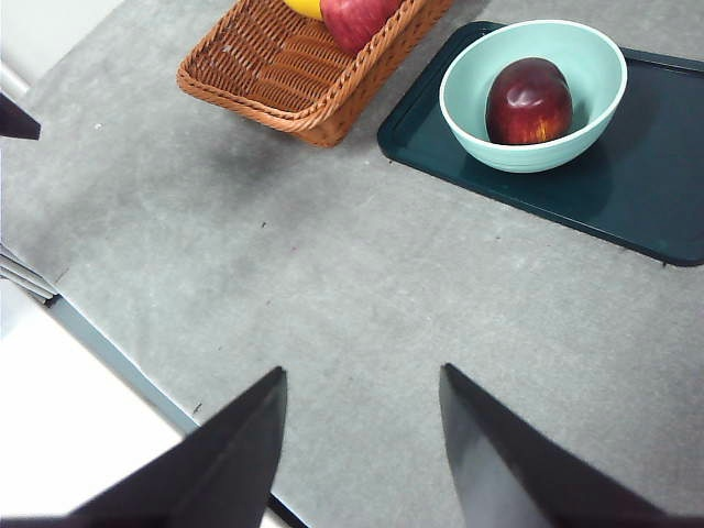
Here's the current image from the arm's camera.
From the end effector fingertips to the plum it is eleven inches.
